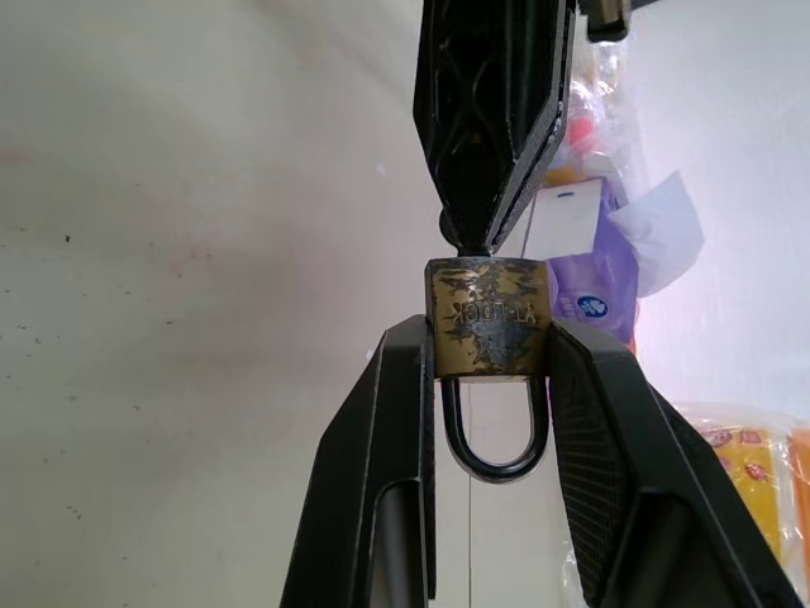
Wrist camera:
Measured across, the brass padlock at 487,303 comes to 2 centimeters.
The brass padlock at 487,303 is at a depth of 10 centimeters.
